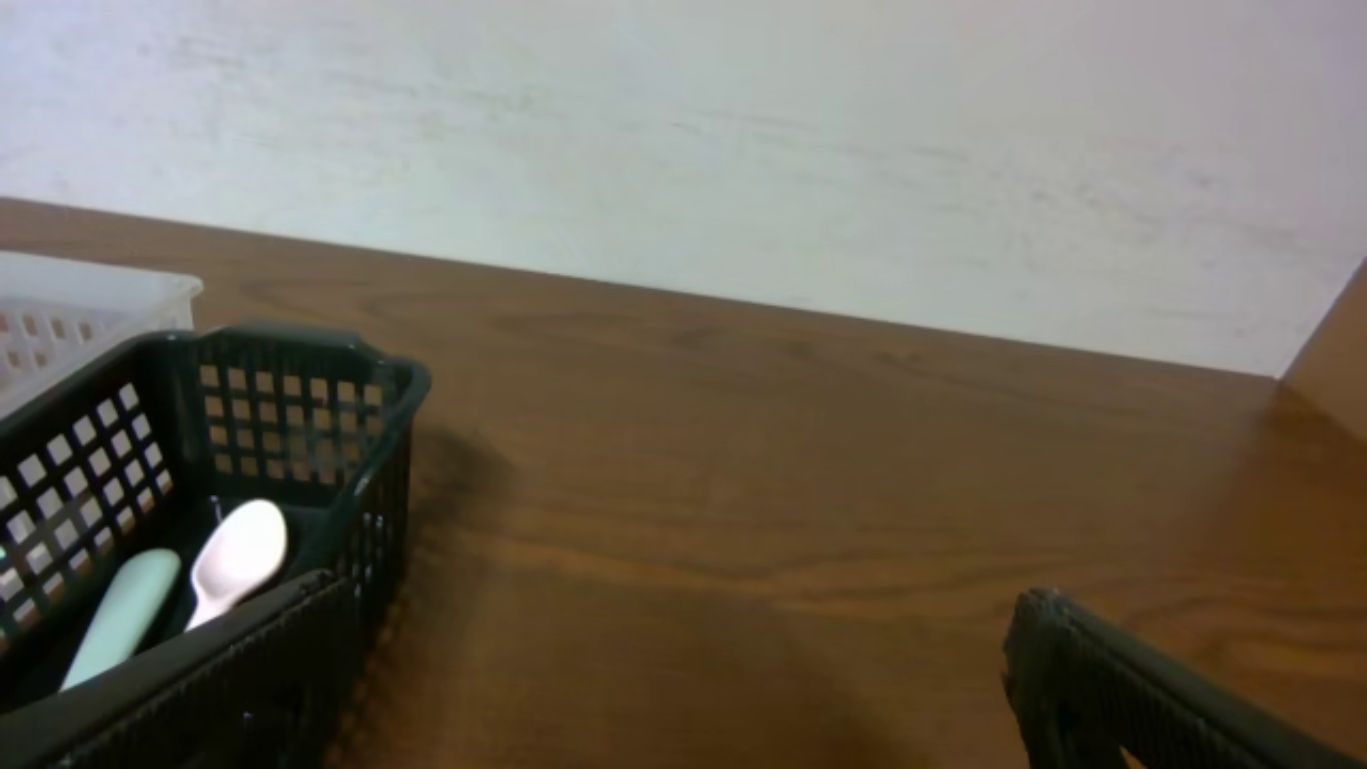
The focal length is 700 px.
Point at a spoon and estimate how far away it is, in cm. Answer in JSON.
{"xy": [240, 558], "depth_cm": 28.8}
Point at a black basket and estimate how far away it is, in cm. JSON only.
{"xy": [225, 417], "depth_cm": 31.0}
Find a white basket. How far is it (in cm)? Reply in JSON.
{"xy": [77, 306], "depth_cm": 32.1}
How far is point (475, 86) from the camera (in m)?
0.517
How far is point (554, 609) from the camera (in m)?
0.305
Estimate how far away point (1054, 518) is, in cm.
40.9
